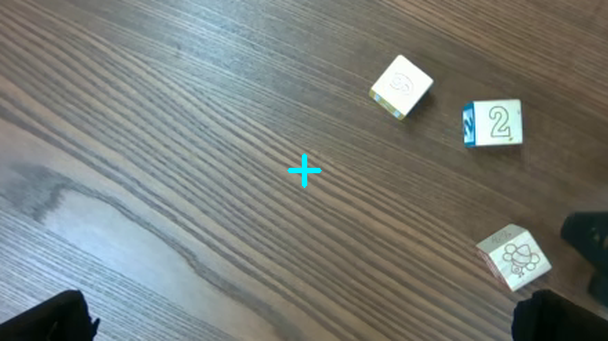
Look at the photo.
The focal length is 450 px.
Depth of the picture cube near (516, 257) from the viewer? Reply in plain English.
It's 28.8 cm away.
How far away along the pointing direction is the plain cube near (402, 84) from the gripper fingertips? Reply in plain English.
Approx. 21.7 cm.
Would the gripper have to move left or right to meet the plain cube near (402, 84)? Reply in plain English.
Should be right.
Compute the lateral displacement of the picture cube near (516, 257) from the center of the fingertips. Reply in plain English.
Roughly 13.3 cm right for the picture cube near (516, 257).
